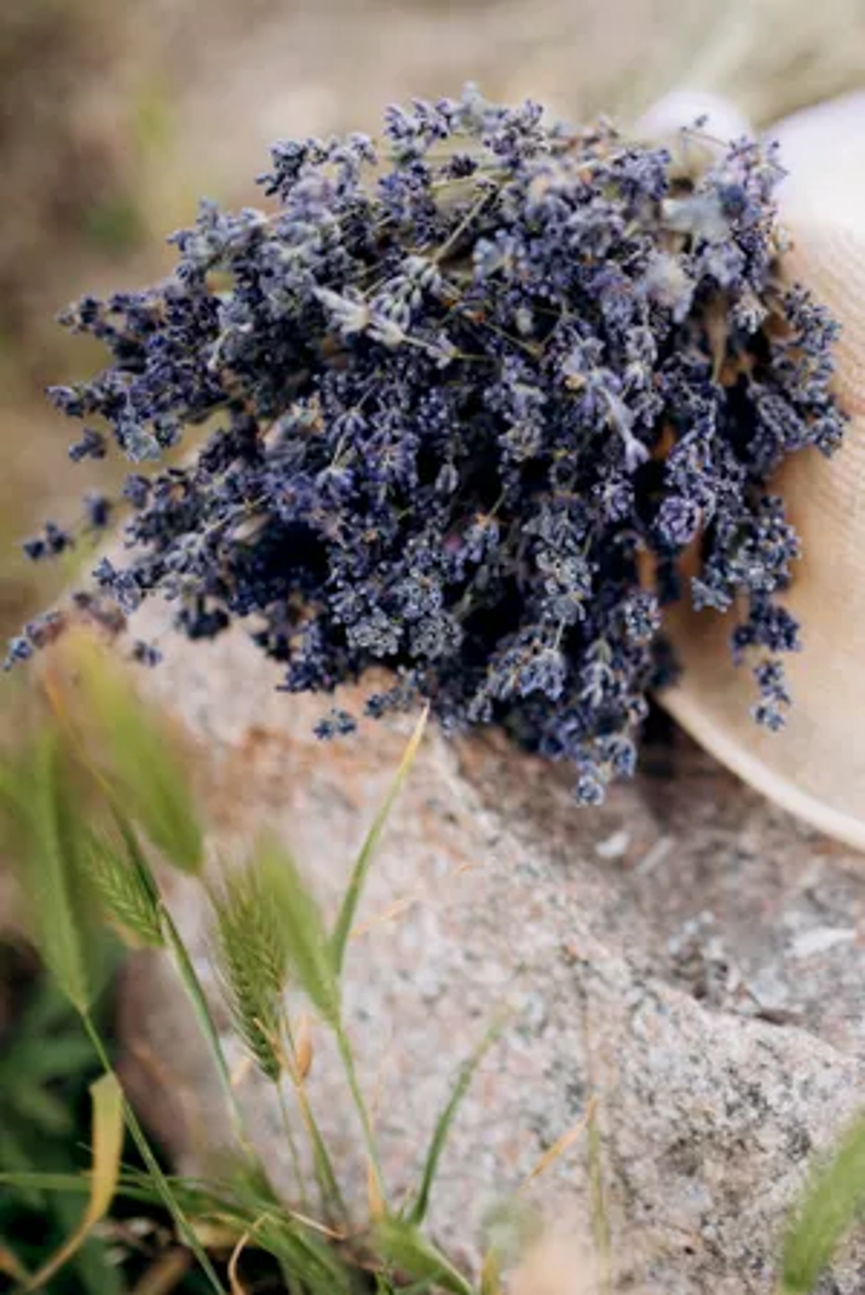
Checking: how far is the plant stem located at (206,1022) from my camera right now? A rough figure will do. Approximately 55 cm
